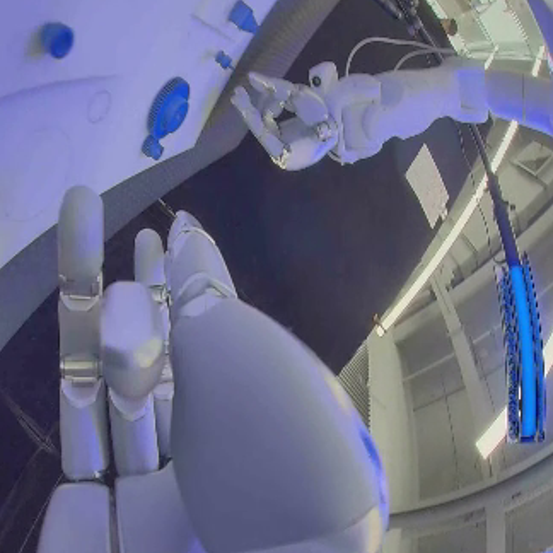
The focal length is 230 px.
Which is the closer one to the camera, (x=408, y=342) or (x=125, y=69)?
(x=125, y=69)

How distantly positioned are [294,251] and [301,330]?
0.316m

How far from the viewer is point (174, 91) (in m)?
0.199

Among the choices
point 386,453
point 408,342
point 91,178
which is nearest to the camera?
point 91,178

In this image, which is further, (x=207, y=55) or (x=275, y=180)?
(x=275, y=180)

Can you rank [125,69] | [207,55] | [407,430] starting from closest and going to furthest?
1. [125,69]
2. [207,55]
3. [407,430]

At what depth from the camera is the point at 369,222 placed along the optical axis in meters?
1.080

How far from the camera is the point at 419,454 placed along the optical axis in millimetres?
2018

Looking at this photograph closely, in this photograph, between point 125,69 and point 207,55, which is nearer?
point 125,69

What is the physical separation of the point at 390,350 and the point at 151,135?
9.841 feet

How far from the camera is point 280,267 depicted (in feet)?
3.544

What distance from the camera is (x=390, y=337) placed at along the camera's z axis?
2.869 metres

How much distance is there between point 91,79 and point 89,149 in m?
0.057

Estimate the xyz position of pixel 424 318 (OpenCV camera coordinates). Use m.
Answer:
(1.975, 0.384, 2.764)

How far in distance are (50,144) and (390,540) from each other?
229.4 centimetres

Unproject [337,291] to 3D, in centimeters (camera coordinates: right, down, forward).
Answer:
(29.9, 5.3, 113.0)

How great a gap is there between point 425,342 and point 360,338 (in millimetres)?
2183

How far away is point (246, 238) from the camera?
104.0 cm

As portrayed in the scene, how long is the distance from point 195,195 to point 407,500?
2.566 metres

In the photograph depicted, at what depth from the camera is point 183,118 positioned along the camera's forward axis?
23.5cm

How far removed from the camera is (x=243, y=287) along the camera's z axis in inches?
41.81

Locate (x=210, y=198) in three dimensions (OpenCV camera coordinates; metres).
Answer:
(-0.286, -0.284, 0.991)

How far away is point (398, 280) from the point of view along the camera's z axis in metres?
1.157
